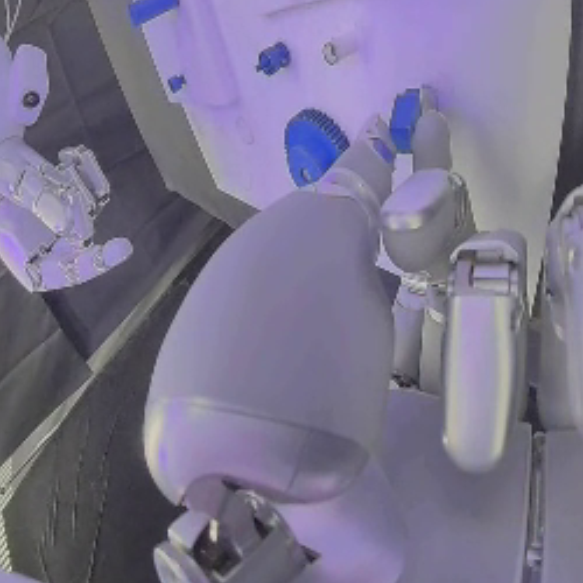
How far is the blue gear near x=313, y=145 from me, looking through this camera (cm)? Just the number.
18.0
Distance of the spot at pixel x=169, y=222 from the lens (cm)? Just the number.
129.7
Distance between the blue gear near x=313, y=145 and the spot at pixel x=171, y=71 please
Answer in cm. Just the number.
19.9
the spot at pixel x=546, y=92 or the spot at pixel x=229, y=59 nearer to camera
spot at pixel x=546, y=92
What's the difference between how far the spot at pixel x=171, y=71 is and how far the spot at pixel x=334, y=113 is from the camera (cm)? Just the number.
10.8
